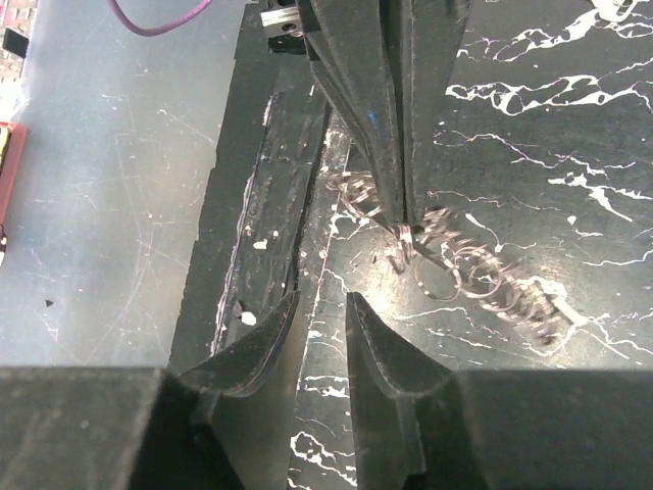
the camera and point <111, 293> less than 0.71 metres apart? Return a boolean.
True
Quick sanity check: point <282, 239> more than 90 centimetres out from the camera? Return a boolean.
False
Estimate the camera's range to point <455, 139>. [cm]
34.8 centimetres
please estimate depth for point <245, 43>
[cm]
44.0 centimetres
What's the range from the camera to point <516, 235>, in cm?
32.4 centimetres
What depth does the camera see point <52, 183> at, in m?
0.540 metres
